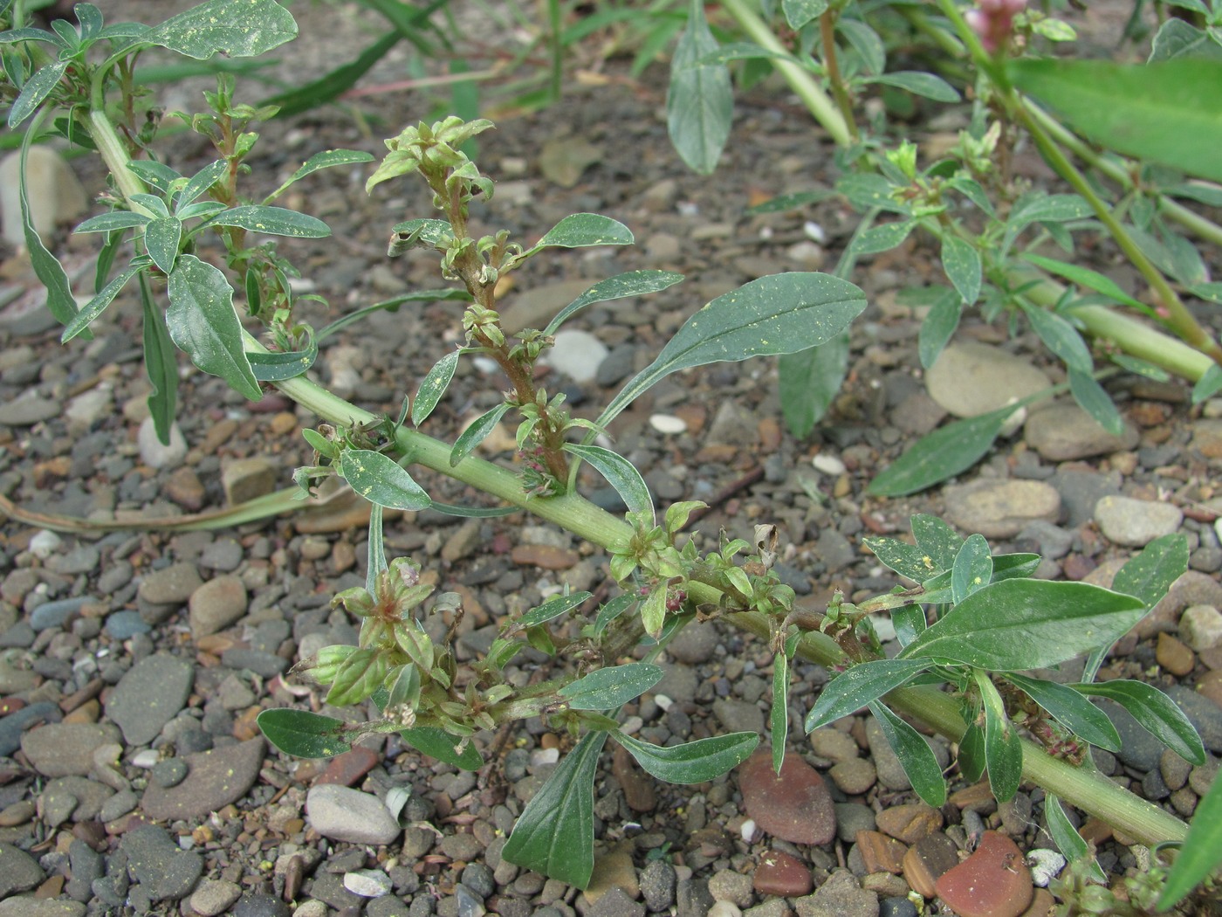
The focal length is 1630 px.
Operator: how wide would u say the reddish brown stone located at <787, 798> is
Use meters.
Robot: It measures about 0.012 meters.
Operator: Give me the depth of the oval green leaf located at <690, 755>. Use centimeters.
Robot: 23.8 centimeters from the camera.
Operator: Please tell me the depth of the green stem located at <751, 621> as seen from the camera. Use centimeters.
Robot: 24.5 centimeters or so.
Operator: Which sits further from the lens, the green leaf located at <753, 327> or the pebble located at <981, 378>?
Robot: Probably the pebble.
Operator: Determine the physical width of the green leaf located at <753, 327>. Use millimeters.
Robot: Just about 11 millimeters.
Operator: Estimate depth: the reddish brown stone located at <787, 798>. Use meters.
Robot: It's 0.257 meters away.
